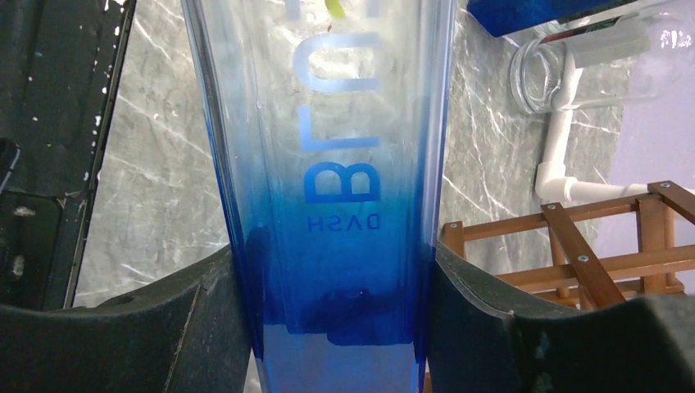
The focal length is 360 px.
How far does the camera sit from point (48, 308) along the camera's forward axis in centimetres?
23.3

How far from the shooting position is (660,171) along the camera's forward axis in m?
0.556

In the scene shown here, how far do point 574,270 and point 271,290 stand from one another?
0.270 meters

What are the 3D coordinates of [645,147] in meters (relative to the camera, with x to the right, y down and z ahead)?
(0.478, -0.077, 0.577)

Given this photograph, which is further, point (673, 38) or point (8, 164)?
point (673, 38)

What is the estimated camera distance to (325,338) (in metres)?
0.104

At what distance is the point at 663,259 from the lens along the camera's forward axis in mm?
268

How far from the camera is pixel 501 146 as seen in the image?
1.484 feet

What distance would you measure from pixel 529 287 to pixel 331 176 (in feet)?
0.887

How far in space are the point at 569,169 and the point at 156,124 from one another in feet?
1.806

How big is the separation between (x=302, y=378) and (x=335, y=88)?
8.8cm

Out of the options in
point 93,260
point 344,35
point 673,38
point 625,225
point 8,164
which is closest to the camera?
point 344,35

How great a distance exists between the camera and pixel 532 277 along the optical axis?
0.973ft

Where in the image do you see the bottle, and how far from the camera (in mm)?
(336, 164), 80 mm

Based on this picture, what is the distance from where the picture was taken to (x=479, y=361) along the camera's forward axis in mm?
67

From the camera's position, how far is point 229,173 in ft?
0.262

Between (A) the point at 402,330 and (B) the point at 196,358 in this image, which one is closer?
(B) the point at 196,358

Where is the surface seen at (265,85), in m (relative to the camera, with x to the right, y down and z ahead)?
(-0.018, -0.022, 0.072)
